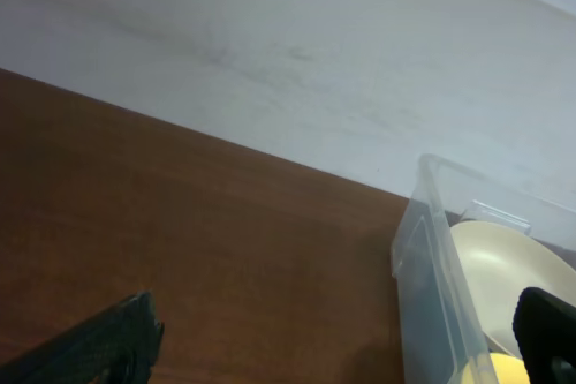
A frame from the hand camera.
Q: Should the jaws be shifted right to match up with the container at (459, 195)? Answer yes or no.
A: Yes.
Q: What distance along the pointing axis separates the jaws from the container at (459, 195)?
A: 36.6 centimetres.
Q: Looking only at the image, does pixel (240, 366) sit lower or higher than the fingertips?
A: Lower.
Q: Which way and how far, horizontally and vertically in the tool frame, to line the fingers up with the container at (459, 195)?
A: Right by 15.6 centimetres, down by 16.8 centimetres.
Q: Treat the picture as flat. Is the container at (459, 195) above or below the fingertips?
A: Above.
